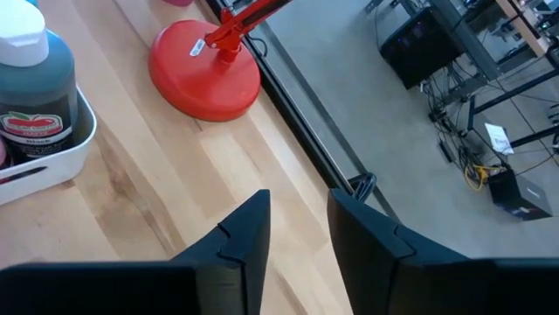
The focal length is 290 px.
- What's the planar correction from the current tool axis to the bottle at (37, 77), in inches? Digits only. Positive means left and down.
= [+5.6, -1.6]
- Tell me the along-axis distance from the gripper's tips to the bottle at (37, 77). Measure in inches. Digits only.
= 2.5
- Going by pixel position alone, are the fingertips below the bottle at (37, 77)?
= yes
